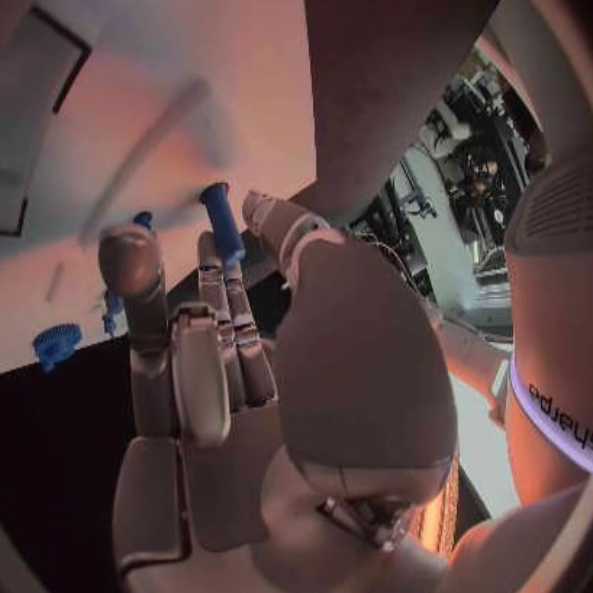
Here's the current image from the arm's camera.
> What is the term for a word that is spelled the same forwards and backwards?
A palindrome
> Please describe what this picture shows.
A jointed robotic hand reaches toward a pale surface holding several blue parts, including a toothed gear and a cylinder, with a robot body and equipment visible to the right.
> Can you tell how far point (x=260, y=137) is from the camera, in cm? Answer in JSON.
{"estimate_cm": 10.5}
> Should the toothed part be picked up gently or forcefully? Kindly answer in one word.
Gently
> Which would the camera see as farther away: the small blue cylindrical peg at (x=222, y=224) or point (x=366, y=157)? Answer in JSON.
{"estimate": "point (x=366, y=157)"}
> What depth would a depth sensor at the camera report for point (x=286, y=150), in cm? Answer in JSON.
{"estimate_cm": 13.3}
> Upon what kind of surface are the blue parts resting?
They are on a smooth, pale tabletop.
